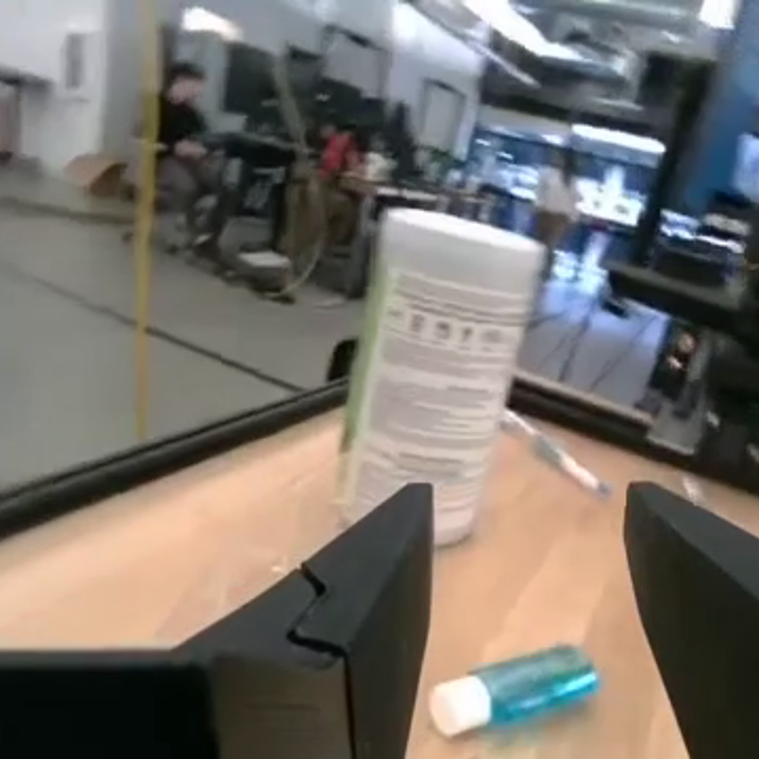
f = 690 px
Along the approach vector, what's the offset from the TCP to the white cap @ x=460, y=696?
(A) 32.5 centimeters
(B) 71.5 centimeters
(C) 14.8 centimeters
C

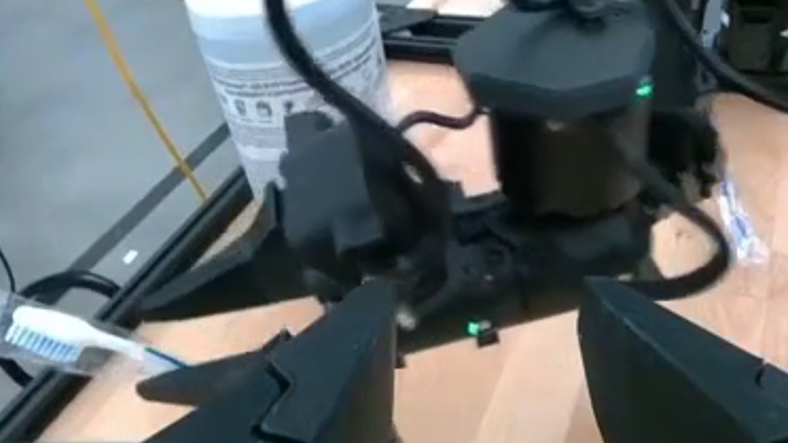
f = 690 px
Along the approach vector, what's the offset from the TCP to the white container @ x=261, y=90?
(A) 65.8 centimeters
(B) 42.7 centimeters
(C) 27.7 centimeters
C

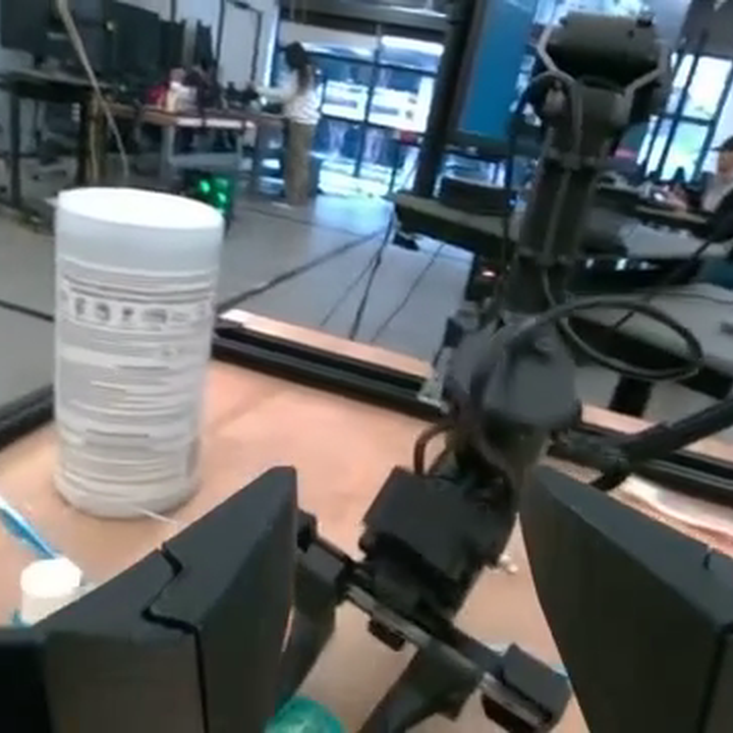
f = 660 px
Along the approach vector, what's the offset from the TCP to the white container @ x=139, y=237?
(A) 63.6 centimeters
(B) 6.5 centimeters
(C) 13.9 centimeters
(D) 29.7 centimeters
D

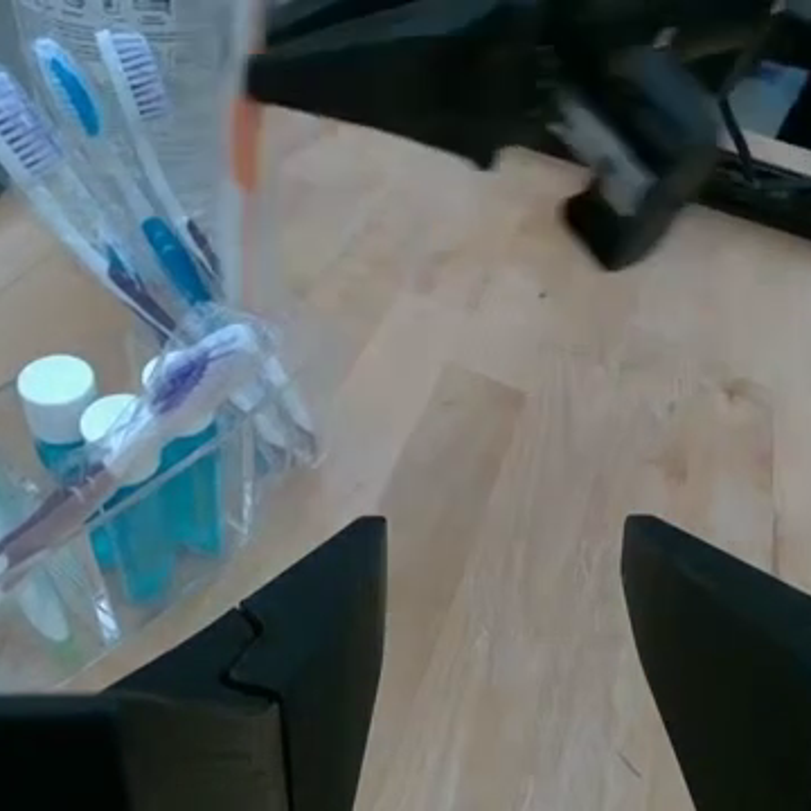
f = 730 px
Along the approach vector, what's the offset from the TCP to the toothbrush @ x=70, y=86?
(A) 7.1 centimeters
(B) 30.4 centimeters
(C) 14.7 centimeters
C

